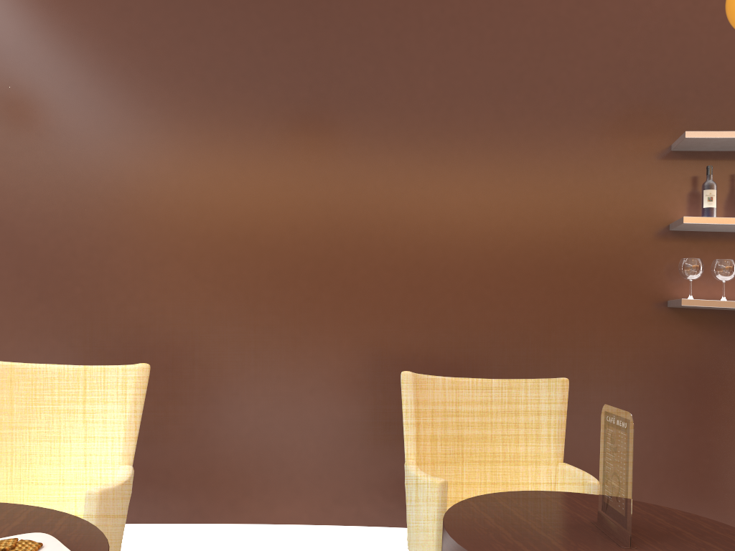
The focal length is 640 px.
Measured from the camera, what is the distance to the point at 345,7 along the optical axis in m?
3.61

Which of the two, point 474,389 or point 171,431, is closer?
point 474,389

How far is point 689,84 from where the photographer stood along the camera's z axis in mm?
3538

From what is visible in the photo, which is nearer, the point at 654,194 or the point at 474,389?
the point at 474,389

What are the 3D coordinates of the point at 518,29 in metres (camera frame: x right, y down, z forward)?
(0.87, -1.42, 3.66)

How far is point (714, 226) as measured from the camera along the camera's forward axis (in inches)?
130

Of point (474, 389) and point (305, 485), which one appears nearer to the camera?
point (474, 389)

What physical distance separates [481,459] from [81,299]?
2143 millimetres

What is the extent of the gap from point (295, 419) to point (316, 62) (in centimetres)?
198

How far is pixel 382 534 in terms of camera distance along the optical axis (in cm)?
354

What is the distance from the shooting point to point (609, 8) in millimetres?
3632

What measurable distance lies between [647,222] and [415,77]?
5.01 feet

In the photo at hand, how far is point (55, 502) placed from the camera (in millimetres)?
2263

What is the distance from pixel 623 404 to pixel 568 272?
0.77 meters

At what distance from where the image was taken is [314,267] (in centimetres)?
350

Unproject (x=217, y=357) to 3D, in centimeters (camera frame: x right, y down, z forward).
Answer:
(-80, 44, 340)

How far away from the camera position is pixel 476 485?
2714 millimetres

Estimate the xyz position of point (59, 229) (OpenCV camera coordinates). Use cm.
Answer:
(-158, -24, 327)

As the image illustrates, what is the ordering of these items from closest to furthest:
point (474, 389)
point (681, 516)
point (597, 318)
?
point (681, 516) < point (474, 389) < point (597, 318)

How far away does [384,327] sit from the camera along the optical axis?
352 centimetres

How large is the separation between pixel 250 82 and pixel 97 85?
0.80 meters

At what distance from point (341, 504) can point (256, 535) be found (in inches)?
19.6

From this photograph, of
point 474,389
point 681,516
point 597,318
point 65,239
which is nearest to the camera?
point 681,516
